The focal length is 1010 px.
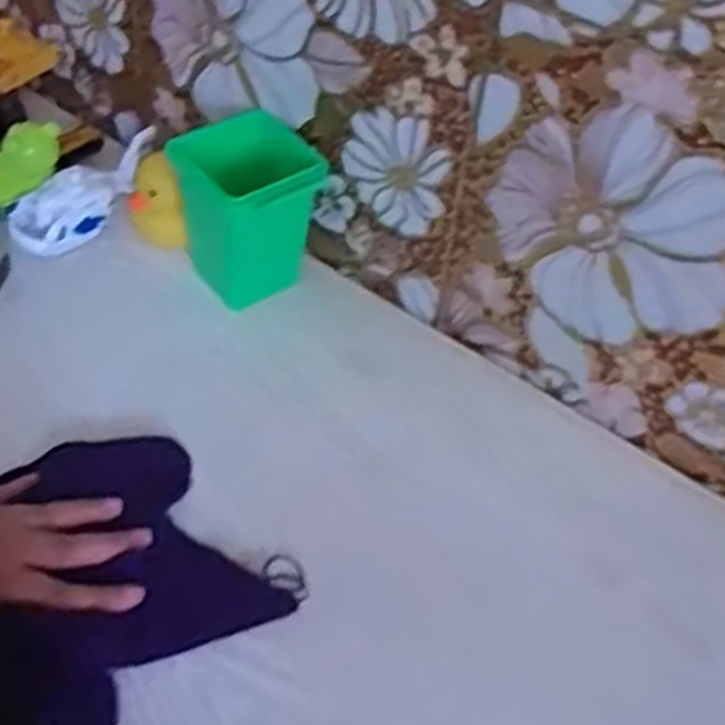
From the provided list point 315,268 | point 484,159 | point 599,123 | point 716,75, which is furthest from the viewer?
point 315,268

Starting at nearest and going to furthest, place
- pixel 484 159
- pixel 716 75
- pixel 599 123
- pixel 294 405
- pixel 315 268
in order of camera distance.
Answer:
pixel 716 75 → pixel 599 123 → pixel 484 159 → pixel 294 405 → pixel 315 268

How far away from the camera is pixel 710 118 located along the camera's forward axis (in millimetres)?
509

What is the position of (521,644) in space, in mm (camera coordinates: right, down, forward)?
(88, 156, 581)

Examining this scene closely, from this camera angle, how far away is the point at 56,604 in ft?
1.780

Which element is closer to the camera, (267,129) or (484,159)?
(484,159)

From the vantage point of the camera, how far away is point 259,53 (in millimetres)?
681

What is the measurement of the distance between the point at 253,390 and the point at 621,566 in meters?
0.259

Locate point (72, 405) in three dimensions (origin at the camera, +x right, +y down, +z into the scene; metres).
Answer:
(-0.193, 0.028, 0.668)

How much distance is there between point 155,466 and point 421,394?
0.609 feet

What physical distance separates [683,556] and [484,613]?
12.6 cm

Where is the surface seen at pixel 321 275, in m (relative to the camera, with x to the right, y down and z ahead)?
(-0.031, -0.066, 0.758)

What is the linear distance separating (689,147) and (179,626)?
1.229 feet

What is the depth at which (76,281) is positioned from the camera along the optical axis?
28.76 inches

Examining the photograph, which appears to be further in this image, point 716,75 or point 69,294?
point 69,294

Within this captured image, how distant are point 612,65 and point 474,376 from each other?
0.251 meters

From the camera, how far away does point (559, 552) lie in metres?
0.615

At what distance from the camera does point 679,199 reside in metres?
0.548

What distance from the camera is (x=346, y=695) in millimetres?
559

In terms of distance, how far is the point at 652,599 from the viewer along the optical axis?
1.964 ft

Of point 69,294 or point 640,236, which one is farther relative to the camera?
point 69,294

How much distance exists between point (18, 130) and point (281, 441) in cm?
30.1

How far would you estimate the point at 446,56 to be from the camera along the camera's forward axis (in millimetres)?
587
